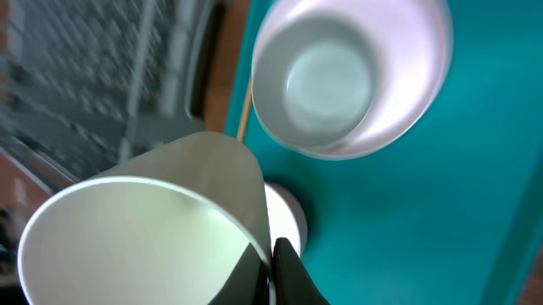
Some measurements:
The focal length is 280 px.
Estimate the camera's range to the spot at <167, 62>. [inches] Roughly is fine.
It's about 12 in away.

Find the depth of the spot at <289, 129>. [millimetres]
Its depth is about 283 mm.

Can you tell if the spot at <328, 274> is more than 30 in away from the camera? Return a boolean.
false

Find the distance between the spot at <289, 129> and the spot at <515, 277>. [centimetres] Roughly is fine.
My estimate is 22 cm.

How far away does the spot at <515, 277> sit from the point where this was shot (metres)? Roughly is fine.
Maybe 0.21 m.

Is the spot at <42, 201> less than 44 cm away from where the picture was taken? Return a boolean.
false

